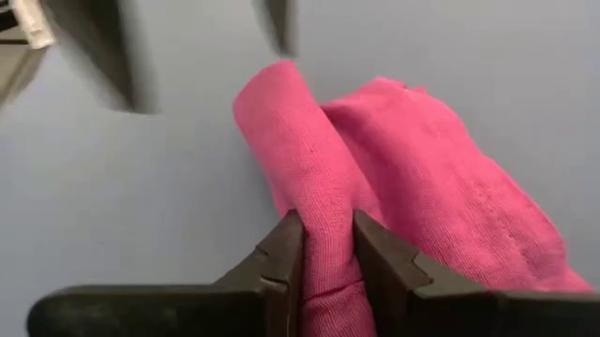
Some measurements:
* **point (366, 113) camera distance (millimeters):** 120
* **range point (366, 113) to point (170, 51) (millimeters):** 143
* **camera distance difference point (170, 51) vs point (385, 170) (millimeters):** 82
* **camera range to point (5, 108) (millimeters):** 192
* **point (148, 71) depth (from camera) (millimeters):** 190
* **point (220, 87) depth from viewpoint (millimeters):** 171
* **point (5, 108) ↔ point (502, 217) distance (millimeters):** 276
